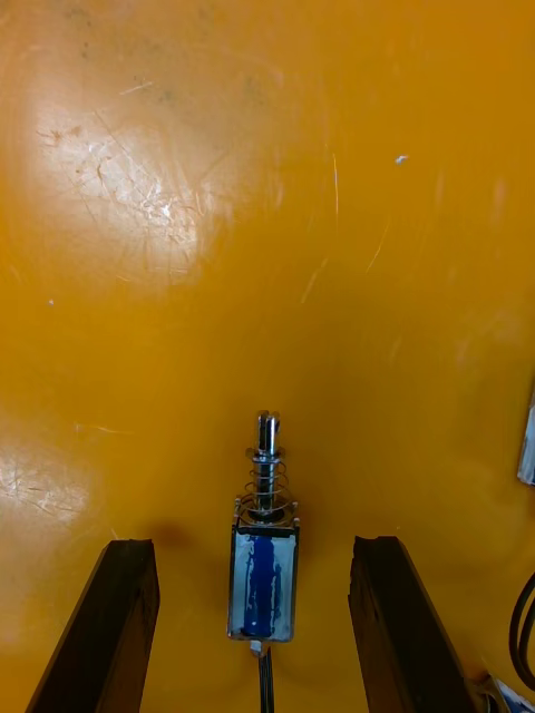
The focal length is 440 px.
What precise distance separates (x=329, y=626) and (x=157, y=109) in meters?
0.137

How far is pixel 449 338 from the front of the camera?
0.105 metres

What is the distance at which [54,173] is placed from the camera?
97 millimetres

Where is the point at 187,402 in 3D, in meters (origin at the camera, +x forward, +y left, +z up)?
(0.106, 0.017, -0.014)

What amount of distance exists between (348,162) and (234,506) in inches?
3.38

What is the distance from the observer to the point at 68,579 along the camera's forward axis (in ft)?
0.375

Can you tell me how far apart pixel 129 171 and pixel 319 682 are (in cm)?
14.3

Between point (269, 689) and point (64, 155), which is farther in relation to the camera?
point (269, 689)

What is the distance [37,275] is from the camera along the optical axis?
3.96 inches

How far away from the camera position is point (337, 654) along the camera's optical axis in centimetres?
12.0

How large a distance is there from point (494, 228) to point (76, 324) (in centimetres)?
10.0

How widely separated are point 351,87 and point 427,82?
0.055 feet

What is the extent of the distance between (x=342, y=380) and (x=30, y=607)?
102 mm

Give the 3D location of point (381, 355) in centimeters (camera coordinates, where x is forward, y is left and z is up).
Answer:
(10.6, -3.0, -0.2)

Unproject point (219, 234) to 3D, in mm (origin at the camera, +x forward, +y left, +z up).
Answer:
(100, 9, 25)

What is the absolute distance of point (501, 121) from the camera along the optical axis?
0.097 metres

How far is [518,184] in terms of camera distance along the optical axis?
9.9cm

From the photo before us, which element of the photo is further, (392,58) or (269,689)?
(269,689)

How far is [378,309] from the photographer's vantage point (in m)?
0.104

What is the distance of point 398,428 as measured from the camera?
0.357 feet
